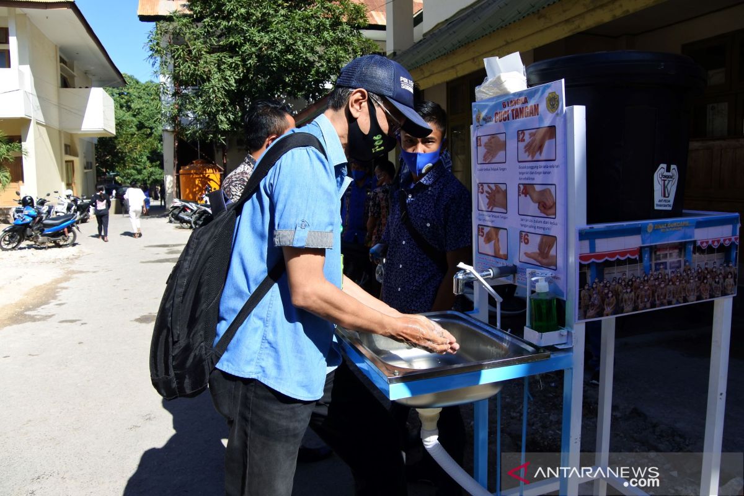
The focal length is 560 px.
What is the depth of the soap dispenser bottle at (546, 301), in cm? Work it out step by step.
Endpoints: (541, 277), (544, 332)
Physical span: about 17.9 cm
Span in the image = sqrt((544 - 541)^2 + (332 - 277)^2) = 55 px
Depth = focal length * physical span / span in the image = 560 * 17.9 / 55 = 182.3 cm
